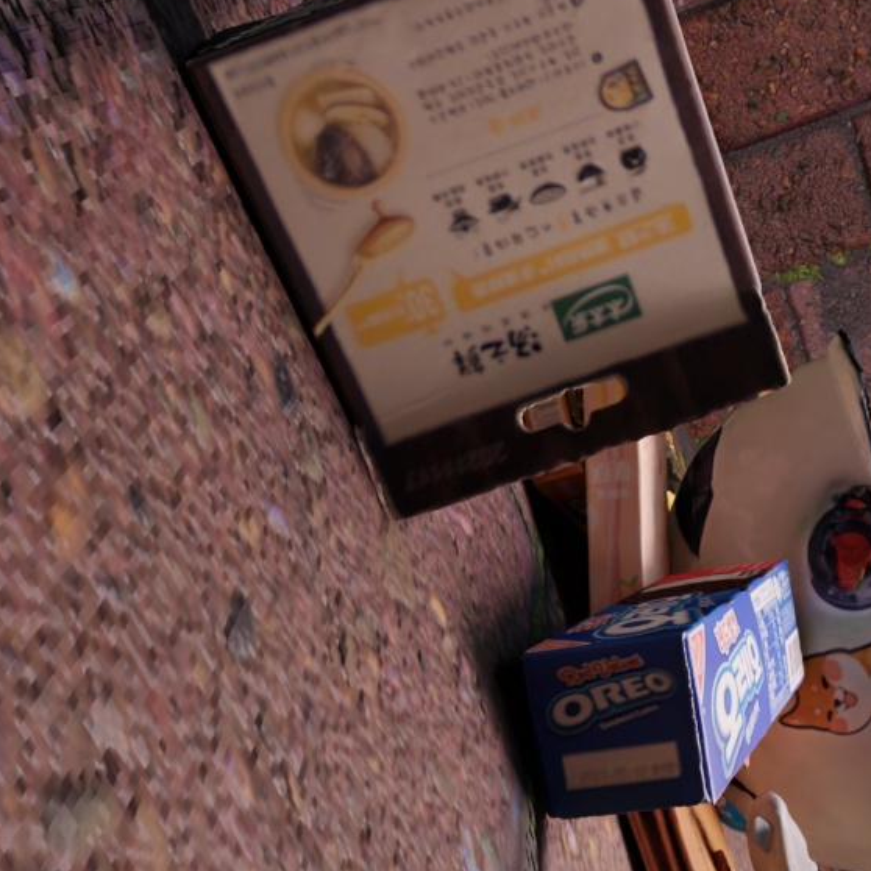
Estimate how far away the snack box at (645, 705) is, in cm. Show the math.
Edges: (529, 714), (803, 672)
Real span ~ 10.2 cm
Apparent span = sqrt((803 - 529)**2 + (714 - 672)**2) = 277 px
Focal length ~ 1430 px
Distance from the camera = focal length * real span / apparent span = 1430 * 10.2 / 277 = 52.7 cm
